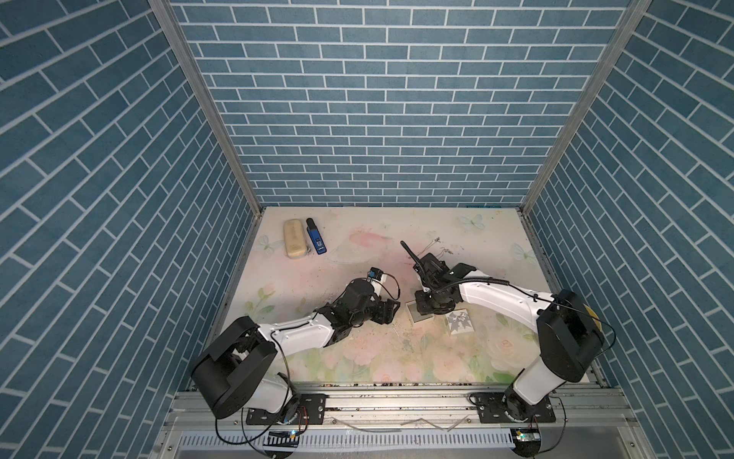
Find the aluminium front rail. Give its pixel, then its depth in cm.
(365, 420), 74.4 cm
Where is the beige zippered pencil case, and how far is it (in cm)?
(295, 241), 107.6 cm
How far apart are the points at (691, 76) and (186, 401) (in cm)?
145.9
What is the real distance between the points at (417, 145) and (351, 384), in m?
0.824
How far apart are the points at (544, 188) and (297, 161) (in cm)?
99.8
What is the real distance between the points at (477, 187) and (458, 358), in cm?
69.6
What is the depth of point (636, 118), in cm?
73.7
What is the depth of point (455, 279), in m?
0.632
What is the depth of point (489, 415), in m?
0.743
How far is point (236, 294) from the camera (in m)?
0.981
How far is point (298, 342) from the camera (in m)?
0.537
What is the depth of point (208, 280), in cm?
91.6
